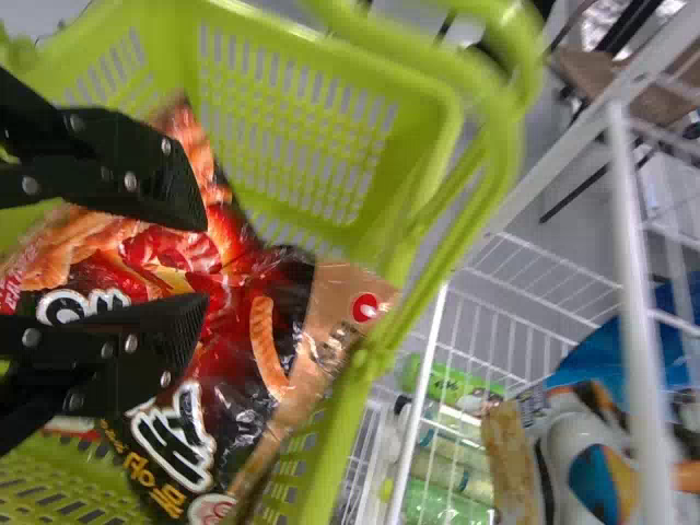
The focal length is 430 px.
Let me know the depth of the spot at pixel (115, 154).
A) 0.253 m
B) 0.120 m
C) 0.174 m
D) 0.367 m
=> B
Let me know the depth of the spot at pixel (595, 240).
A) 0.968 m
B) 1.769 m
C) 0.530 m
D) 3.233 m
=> B
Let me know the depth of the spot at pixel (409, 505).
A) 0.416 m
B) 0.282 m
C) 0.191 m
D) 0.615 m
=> D
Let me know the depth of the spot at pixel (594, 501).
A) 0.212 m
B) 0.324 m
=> B
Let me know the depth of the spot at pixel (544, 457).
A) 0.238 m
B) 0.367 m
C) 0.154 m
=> B
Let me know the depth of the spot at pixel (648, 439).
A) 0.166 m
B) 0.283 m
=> A
